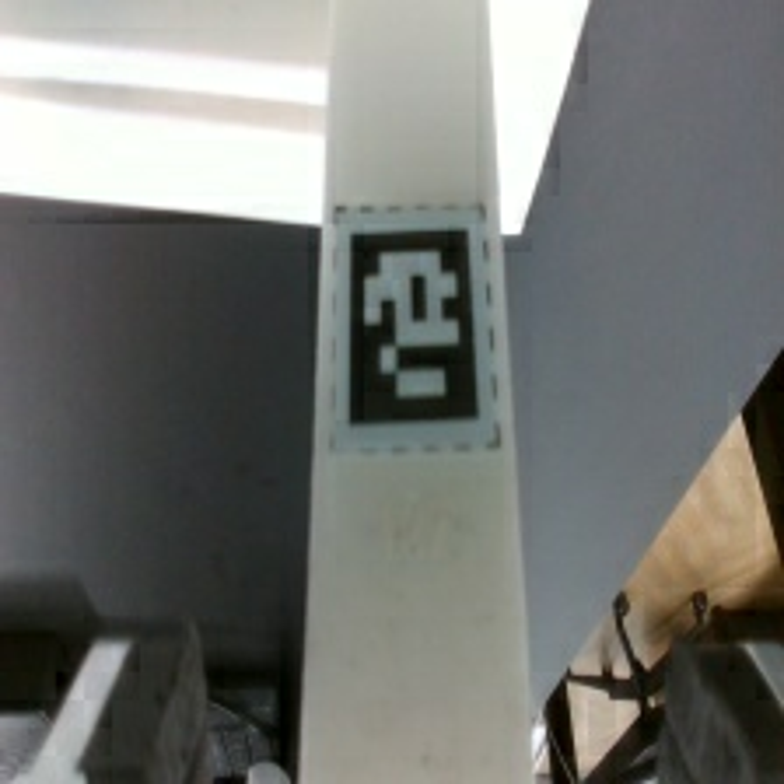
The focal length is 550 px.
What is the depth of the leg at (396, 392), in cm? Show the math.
True size ~ 3.2 cm
Edge pixels: (316, 392), (509, 392)
Size in the image = 509 - 316 = 193 px
Depth = focal length * true size / size in the image = 550 * 3.2 / 193 = 9.1 cm
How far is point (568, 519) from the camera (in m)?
0.347
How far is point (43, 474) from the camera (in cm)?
28.1
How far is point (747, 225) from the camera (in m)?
0.229
